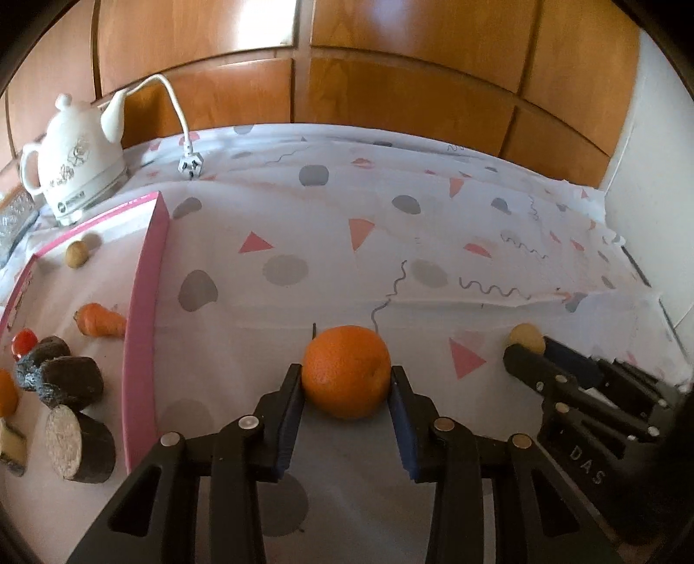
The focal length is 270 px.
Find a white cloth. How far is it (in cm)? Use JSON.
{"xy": [390, 242], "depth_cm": 20.8}
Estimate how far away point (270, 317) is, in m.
0.147
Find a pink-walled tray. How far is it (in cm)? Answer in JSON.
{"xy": [145, 303], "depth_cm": 11.8}
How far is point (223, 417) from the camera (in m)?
0.105
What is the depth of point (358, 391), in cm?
9.7
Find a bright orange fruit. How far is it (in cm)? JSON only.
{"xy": [345, 376], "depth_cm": 9.7}
